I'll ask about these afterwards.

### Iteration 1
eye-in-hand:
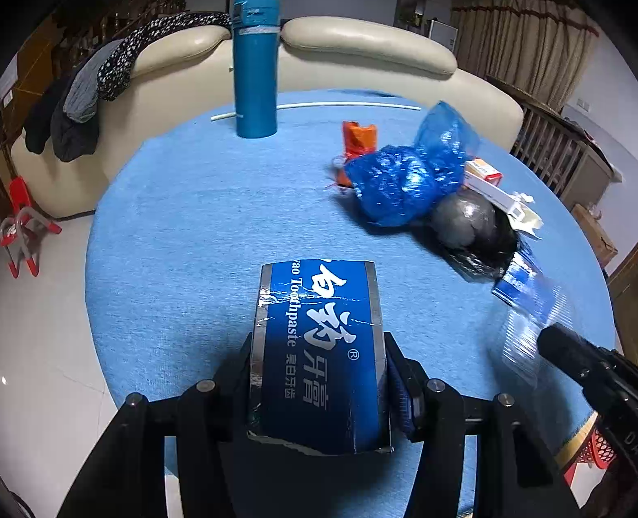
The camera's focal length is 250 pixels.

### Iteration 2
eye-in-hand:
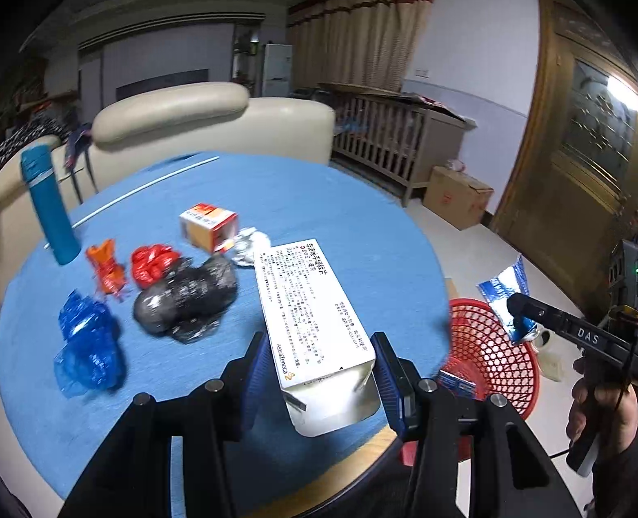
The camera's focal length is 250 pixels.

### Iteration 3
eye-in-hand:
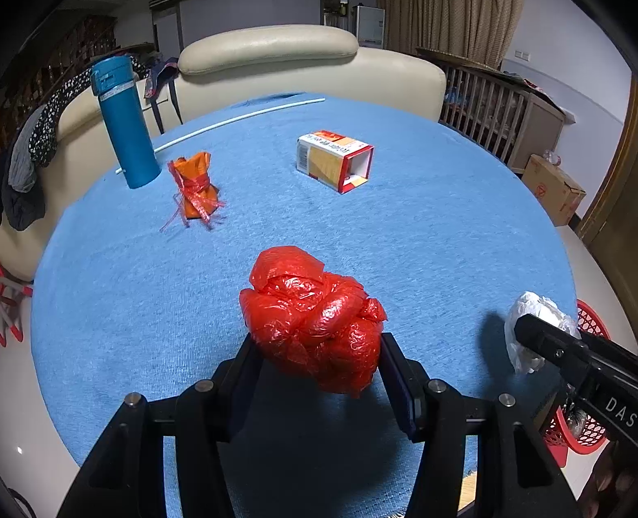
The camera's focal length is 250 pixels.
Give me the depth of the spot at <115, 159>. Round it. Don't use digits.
fifty-nine centimetres
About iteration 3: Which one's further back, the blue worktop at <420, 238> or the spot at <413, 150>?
the spot at <413, 150>
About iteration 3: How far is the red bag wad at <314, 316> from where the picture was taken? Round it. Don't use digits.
ten centimetres
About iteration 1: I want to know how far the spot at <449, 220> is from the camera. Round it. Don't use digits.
seventeen centimetres
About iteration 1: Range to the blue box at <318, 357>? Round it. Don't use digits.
nine centimetres
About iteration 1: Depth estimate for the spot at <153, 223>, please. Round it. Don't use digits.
twenty centimetres
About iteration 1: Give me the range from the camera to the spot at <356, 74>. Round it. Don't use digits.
fifty-nine centimetres
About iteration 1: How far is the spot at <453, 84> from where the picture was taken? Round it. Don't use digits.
fifty-seven centimetres
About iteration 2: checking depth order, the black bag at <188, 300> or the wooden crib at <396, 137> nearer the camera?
the black bag
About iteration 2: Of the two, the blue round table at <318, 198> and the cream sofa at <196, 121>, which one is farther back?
the cream sofa
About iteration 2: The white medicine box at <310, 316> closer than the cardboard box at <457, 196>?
yep
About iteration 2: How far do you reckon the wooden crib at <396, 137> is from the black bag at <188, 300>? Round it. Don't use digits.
two hundred six centimetres
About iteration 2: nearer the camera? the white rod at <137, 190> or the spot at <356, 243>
the spot at <356, 243>
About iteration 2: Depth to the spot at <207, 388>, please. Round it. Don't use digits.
seven centimetres
